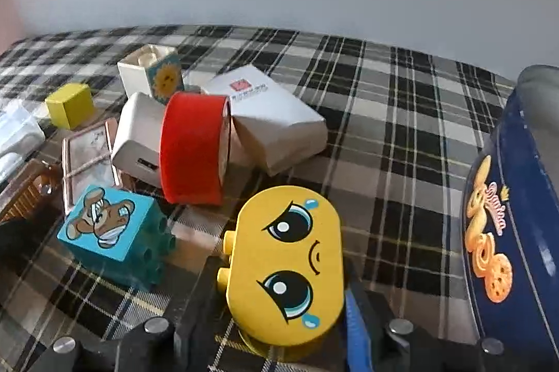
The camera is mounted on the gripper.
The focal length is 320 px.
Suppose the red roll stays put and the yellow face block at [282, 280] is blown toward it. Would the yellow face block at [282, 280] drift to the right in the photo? no
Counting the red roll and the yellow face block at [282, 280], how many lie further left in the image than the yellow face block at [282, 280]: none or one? one
